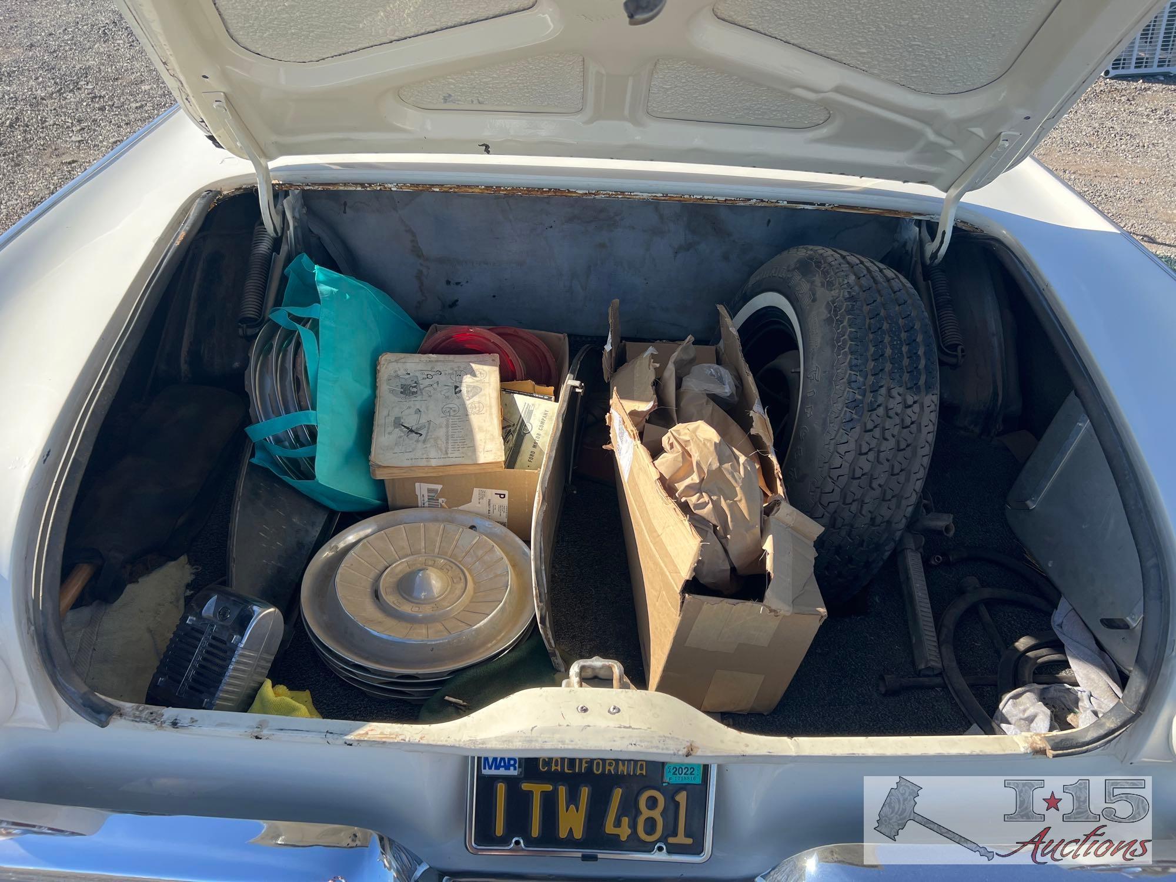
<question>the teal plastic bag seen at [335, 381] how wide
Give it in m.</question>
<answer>About 0.34 meters across.</answer>
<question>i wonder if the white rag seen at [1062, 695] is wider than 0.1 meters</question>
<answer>Yes</answer>
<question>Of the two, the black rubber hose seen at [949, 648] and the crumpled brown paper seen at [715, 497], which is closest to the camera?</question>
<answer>The crumpled brown paper is nearer.</answer>
